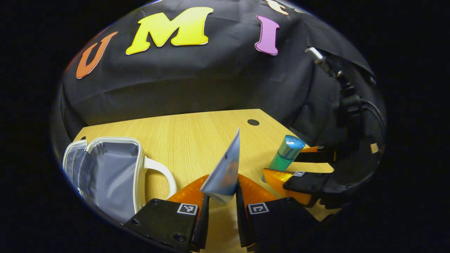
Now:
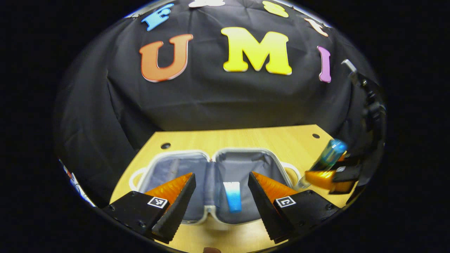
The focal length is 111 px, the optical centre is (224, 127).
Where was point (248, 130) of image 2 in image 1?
[154, 118]
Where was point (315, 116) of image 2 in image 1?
[256, 99]
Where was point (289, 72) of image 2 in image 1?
[204, 42]
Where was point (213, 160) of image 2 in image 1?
[86, 149]
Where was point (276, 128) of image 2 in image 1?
[192, 114]
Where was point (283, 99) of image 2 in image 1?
[193, 74]
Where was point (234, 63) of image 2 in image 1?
[136, 46]
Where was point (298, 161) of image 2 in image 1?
[200, 158]
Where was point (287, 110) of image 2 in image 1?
[203, 89]
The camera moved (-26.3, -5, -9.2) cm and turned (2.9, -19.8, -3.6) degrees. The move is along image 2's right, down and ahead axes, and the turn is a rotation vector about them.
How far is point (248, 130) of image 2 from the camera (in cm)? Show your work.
Match in image 1: (154, 118)
Lens distortion: too large to triangulate
Depth ≈ 57.3 cm
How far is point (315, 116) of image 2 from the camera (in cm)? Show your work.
Match in image 1: (256, 99)
Lens distortion: too large to triangulate
Depth ≈ 53.9 cm
